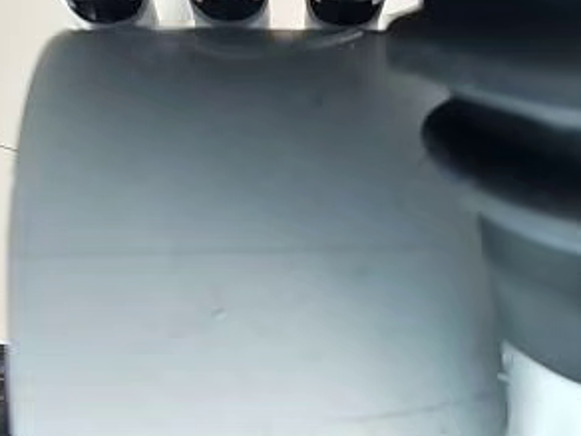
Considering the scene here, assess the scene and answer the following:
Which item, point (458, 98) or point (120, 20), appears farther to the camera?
point (120, 20)

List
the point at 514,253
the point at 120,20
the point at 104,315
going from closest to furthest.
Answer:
the point at 514,253 < the point at 104,315 < the point at 120,20

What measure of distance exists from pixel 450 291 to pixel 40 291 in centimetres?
5.6

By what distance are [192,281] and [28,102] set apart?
41 millimetres

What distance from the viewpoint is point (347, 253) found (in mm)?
84

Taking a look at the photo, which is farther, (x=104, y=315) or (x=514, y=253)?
(x=104, y=315)

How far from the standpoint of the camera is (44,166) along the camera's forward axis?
0.301 feet

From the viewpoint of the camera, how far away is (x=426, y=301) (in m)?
0.082

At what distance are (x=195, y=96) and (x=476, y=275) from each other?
5.0 centimetres

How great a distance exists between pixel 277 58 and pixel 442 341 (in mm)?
51

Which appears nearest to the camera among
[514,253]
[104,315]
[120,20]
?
[514,253]

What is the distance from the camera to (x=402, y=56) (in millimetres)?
65

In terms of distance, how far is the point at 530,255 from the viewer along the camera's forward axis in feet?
0.205

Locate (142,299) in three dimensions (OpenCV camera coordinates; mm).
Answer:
(-20, 11, 84)

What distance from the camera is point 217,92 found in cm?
9.4

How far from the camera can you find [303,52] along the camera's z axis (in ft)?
0.318

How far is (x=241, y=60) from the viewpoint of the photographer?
0.097 metres

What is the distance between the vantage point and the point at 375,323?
8.2 centimetres

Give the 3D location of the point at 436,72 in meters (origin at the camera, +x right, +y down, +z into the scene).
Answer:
(0.015, -0.015, 0.061)

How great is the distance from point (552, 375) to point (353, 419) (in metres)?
0.028

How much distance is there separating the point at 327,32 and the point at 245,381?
0.058 metres

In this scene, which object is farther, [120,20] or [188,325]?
[120,20]

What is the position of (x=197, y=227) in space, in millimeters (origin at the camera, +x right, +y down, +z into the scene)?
(-13, 1, 86)
